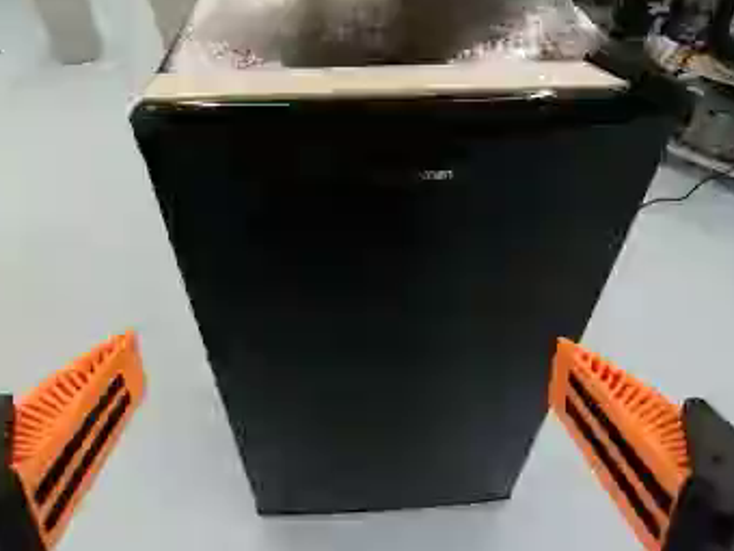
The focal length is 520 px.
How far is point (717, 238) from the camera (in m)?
1.529
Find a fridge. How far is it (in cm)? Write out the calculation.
Pixel: (385, 299)
Edge pixels: (170, 247), (628, 235)
Size in the image = √((628 - 170)² + (247 - 235)²) = 458 px
Physical size ≈ 46.7 cm
Distance from the camera = focal length × physical size / size in the image = 520 × 46.7 / 458 = 53.0 cm
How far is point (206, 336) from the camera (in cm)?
60.8
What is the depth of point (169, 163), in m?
0.450
